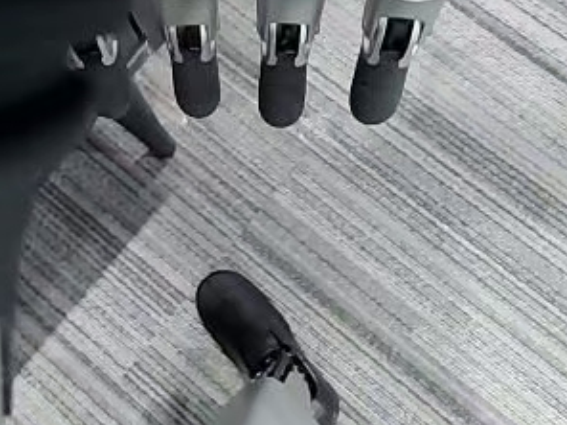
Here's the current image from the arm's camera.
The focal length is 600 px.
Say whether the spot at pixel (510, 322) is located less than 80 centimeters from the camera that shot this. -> Yes
